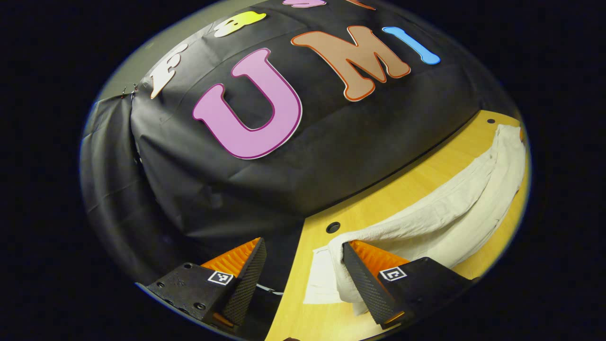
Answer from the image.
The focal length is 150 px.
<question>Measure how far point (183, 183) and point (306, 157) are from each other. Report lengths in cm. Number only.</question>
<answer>41.0</answer>
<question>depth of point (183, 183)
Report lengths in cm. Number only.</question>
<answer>38.6</answer>
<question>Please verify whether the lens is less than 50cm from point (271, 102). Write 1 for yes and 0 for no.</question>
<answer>1</answer>
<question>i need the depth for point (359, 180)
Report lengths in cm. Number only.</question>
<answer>44.9</answer>
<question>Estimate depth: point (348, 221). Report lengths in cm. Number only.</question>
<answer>42.1</answer>
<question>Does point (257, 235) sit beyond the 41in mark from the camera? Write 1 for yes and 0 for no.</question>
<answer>0</answer>
